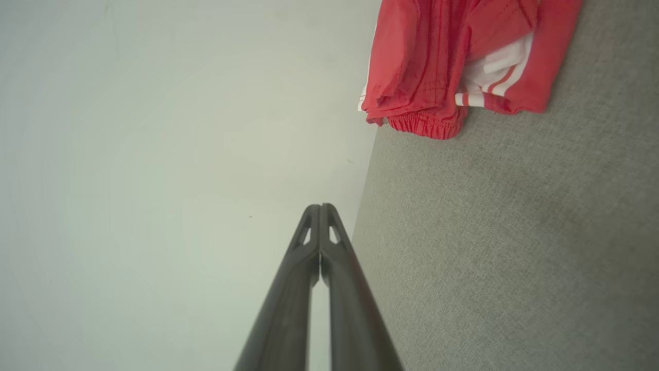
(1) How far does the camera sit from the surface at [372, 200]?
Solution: 16.3 inches
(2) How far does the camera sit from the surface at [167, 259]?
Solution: 27.3 inches
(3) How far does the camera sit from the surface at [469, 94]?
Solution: 6.6 inches
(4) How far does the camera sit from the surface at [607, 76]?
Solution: 4.5 inches
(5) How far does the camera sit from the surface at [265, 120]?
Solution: 21.9 inches
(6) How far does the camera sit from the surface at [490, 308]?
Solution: 6.5 inches
